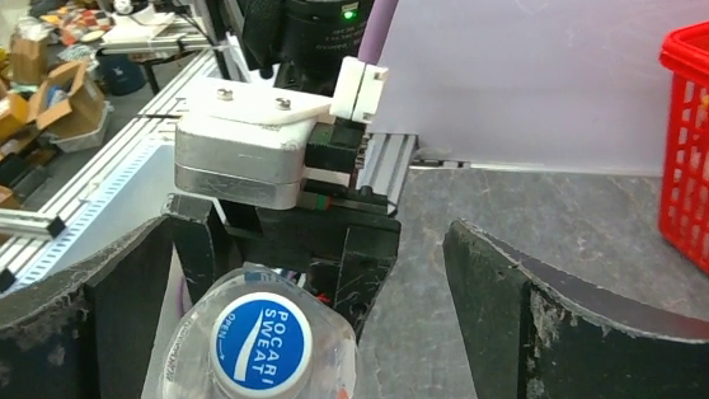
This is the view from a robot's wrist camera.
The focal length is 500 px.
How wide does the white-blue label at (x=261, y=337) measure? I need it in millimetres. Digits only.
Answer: 26
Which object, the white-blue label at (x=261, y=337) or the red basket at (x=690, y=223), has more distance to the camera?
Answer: red basket
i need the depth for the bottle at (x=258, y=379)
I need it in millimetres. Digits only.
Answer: 142
